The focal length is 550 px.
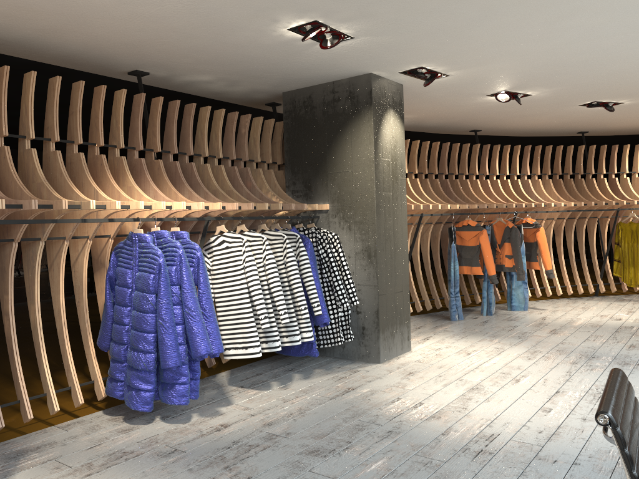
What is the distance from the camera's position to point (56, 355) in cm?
618

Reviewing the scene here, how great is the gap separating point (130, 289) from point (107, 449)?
1075 mm

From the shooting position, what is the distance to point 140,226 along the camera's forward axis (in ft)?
14.6

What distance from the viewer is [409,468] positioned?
9.93ft

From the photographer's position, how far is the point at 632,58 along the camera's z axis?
5.06 metres

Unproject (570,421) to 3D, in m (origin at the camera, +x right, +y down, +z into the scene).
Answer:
(1.66, 1.26, 3.65)

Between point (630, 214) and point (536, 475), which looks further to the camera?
point (630, 214)

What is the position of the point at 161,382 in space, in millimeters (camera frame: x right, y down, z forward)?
(-1115, 1072, 3899)

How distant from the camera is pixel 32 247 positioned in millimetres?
3992

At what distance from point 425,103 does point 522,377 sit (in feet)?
11.4

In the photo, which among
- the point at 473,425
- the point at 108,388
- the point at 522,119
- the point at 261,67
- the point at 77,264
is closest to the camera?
the point at 473,425

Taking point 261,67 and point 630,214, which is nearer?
point 261,67

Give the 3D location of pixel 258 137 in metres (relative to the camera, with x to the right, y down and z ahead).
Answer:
(-0.65, -0.98, 5.86)

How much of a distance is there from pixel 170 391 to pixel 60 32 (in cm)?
265

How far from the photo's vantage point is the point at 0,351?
21.2 ft

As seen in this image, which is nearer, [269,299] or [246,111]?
[269,299]

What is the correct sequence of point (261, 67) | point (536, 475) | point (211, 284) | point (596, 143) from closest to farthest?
point (536, 475) → point (211, 284) → point (261, 67) → point (596, 143)

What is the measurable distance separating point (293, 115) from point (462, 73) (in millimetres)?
1757

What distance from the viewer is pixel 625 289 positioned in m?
9.06

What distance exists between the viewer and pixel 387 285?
5.42m

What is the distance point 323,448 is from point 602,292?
24.1ft

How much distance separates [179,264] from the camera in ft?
12.6

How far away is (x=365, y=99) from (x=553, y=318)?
414 centimetres
